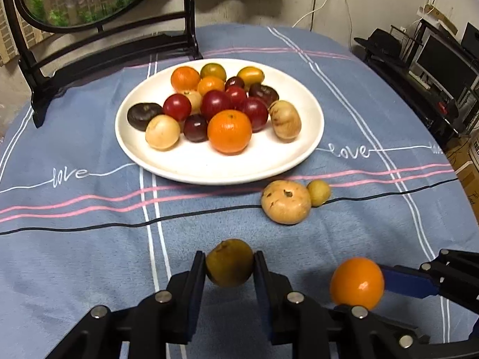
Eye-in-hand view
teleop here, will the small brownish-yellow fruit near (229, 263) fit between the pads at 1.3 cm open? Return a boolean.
False

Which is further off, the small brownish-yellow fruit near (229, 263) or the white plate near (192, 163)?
The white plate

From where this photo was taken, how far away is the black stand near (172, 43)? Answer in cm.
33.0 cm

